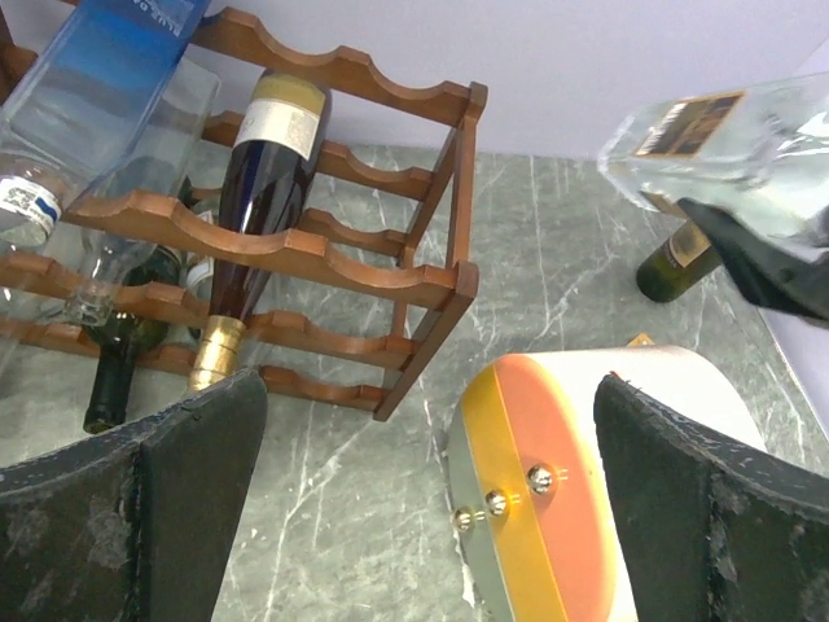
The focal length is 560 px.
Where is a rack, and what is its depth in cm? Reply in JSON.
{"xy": [149, 217], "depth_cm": 34.5}
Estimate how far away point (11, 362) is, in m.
0.513
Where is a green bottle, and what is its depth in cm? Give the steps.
Location: (684, 259)
Edges: (659, 247), (691, 285)
Apparent size = √((691 - 659)² + (285 - 247)²) = 50 px
Actual size ≈ 6.8 cm
Distance from the camera = focal length · actual size / apparent size = 560 · 6.8 / 50 = 76.2 cm
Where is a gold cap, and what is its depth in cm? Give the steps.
Location: (222, 336)
Edges: (198, 350), (237, 362)
Apparent size = √((237 - 198)² + (362 - 350)²) = 41 px
Actual size ≈ 3.0 cm
Distance from the camera = focal length · actual size / apparent size = 560 · 3.0 / 41 = 41.0 cm
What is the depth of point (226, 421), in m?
0.123
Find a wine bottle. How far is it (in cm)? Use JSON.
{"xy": [280, 136], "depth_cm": 48.7}
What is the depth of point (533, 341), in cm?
72.3
